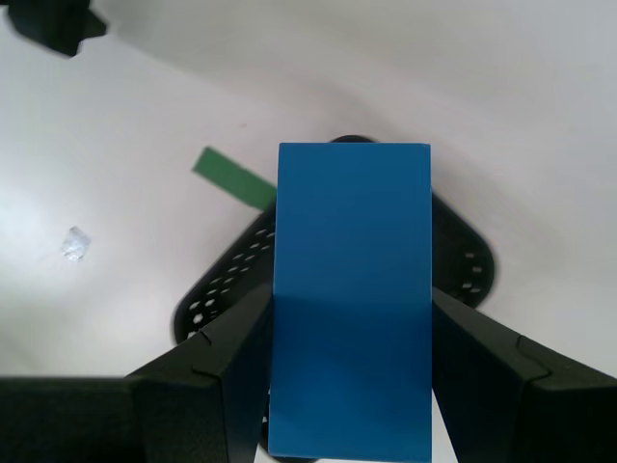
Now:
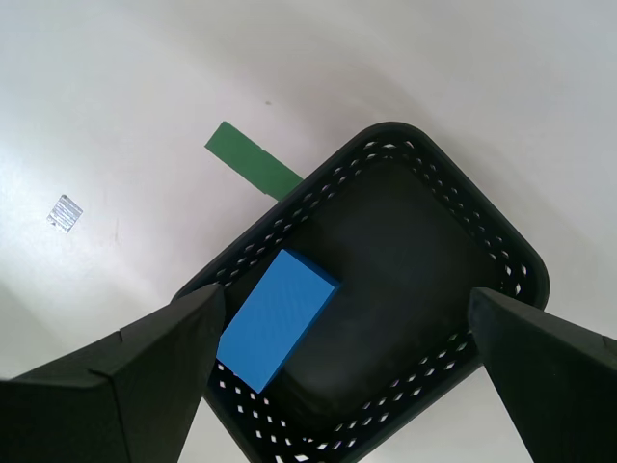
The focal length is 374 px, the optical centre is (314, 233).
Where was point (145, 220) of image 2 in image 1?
[146, 242]
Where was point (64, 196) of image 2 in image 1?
[72, 228]
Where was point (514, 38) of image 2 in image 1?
[456, 39]
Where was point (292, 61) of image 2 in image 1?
[260, 83]
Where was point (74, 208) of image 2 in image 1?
[83, 238]
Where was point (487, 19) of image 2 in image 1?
[430, 25]
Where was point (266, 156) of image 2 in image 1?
[246, 173]
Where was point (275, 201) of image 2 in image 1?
[258, 211]
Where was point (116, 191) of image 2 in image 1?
[117, 219]
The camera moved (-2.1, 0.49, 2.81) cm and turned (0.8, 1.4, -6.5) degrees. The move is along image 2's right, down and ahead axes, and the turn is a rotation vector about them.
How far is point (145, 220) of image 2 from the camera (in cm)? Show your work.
Match in image 1: (146, 242)
Lens distortion: small
Corrected for the turn = (146, 242) rotated by (-0.8, -1.4, 6.5) degrees = (135, 228)
Parallax in x = 135 - 145 = -10 px
Pixels from centre = 135 - 314 = -179 px
Depth = (focal length * move right - pixels from centre * move ahead) / parallax = (374 * (-2.1) - (-179) * 2.81) / (-10) = (-785.4 - (-502.99)) / (-10) = -282.41 / (-10) = 28.2 cm
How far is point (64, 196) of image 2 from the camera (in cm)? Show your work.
Match in image 1: (72, 228)
Lens distortion: small
Corrected for the turn = (72, 228) rotated by (-0.8, -1.4, 6.5) degrees = (61, 205)
Parallax in y = 205 - 196 = 9 px, too small to triangulate
Depth ≈ 29.4 cm
